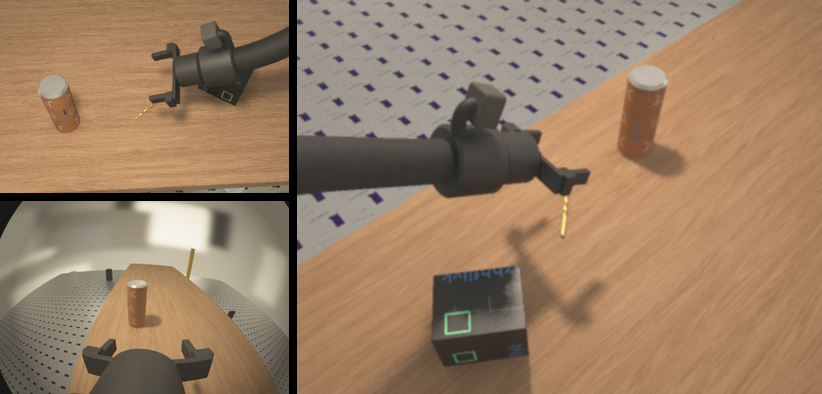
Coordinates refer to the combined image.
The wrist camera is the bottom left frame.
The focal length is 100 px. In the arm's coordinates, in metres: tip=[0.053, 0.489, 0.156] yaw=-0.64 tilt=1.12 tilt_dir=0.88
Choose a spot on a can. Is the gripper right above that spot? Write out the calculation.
Can: at (137, 302)
Spot straight below the gripper: (144, 376)
Gap right in the picture: about -0.036 m
Gap up in the picture: about 0.147 m
Picture right, in the arm's axes = (cos(yaw), sin(yaw)) = (cos(-0.64), sin(-0.64)) = (0.802, -0.597)
Picture up, in the arm's axes = (-sin(yaw), cos(yaw)) = (0.597, 0.802)
Move = gap right * picture right + gap up * picture up = -0.036 * (0.802, -0.597) + 0.147 * (0.597, 0.802) = (0.059, 0.139) m
New position = tip + move = (0.053, 0.489) + (0.059, 0.139) = (0.112, 0.628) m
Distance to move = sqrt(0.059^2 + 0.139^2) = 0.151 m
Lined up (within 0.02 m)? 0.151 >= 0.02, so no
